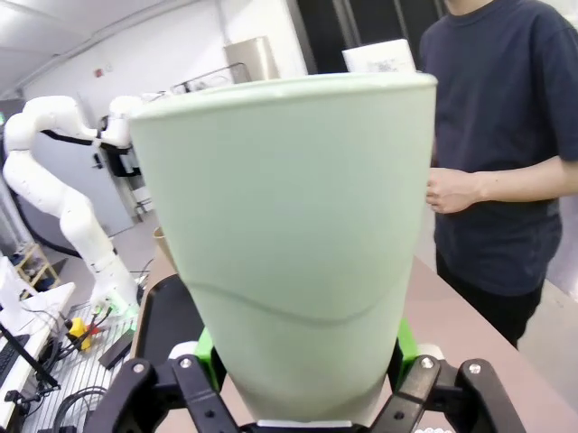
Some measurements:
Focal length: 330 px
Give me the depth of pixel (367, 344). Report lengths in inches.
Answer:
About 3.4 inches.
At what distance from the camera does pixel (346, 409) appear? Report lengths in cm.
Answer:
It's roughly 10.3 centimetres from the lens.
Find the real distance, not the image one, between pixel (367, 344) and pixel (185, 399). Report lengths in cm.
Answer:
~5.5 centimetres
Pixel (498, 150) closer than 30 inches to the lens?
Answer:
Yes
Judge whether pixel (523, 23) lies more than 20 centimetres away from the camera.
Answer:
Yes
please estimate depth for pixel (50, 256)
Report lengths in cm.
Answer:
Around 422.6 centimetres.
